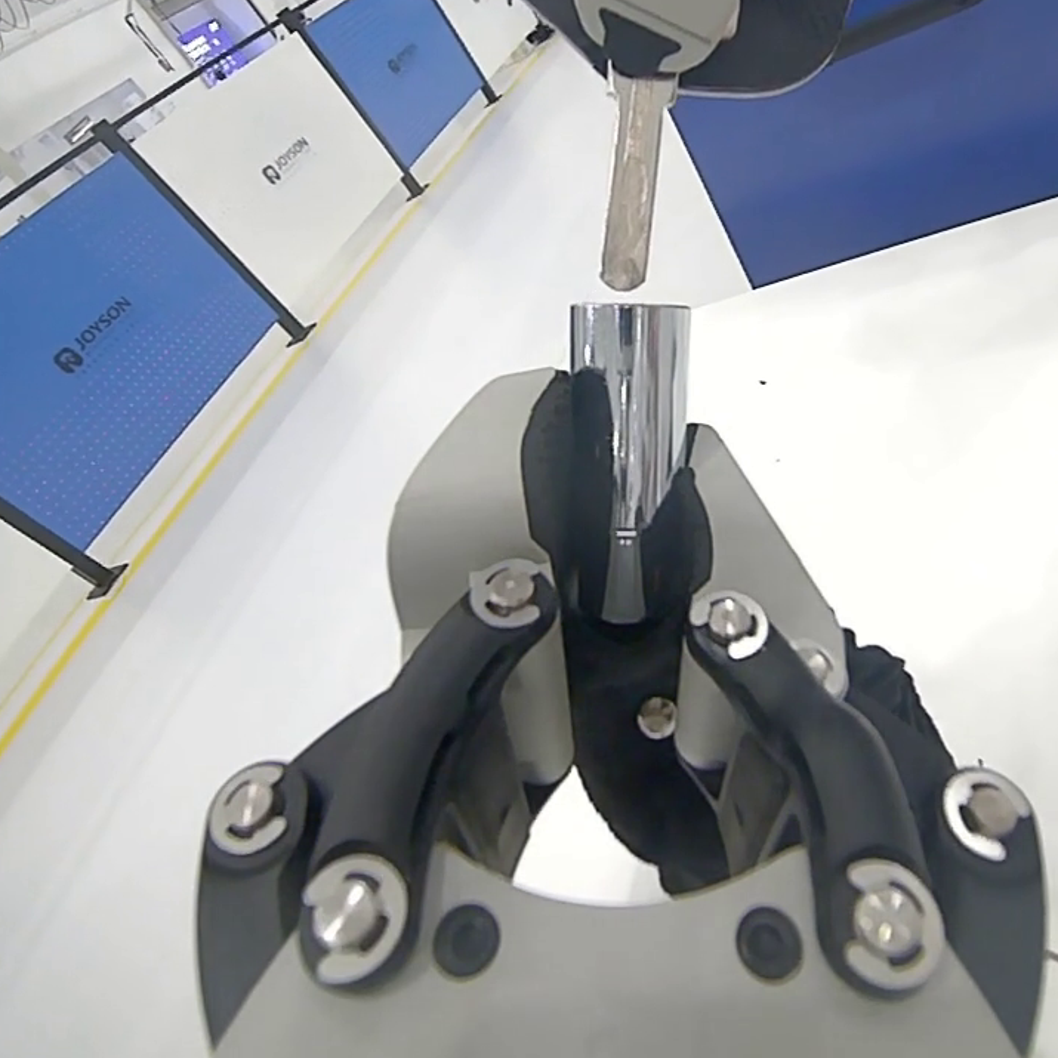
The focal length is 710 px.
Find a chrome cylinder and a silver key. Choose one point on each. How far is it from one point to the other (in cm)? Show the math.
Chrome cylinder: at (625, 351), depth ≈ 11.0 cm
Silver key: at (644, 102), depth ≈ 10.0 cm
Gap across the image ≈ 3.5 cm
Depth gap = 11.0 - 10.0 = 1.0 cm
Distance = sqrt(gap across the image^2 + depth gap^2) = sqrt(3.5^2 + 1.0^2) = 3.6 cm
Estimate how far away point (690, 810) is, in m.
0.107
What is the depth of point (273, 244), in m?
3.580
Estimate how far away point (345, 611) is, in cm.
171.3
